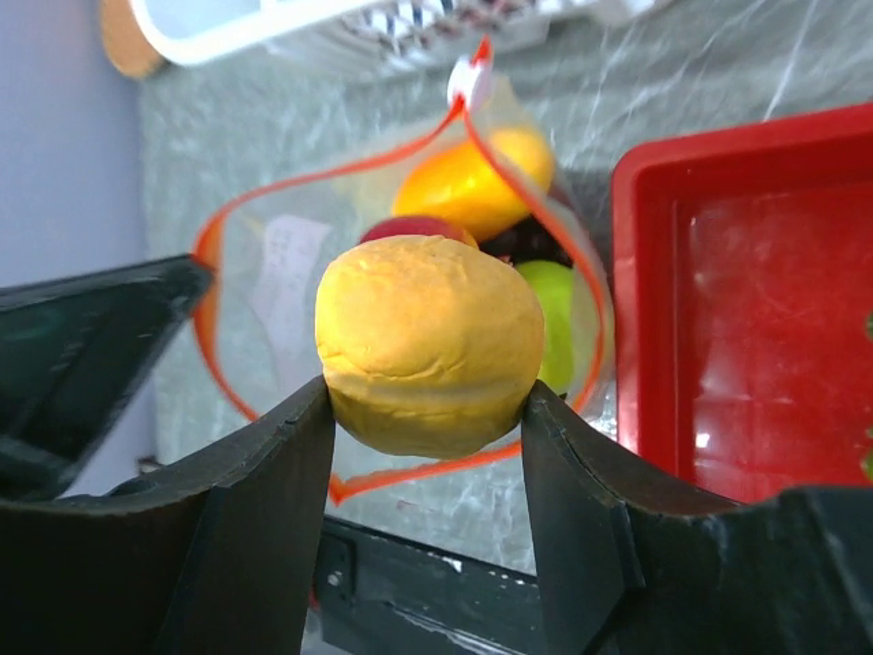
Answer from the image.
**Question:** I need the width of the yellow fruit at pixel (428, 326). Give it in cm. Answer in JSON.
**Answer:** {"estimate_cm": 5.5}

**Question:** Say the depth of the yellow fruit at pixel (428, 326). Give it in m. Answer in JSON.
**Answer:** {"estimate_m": 0.120}

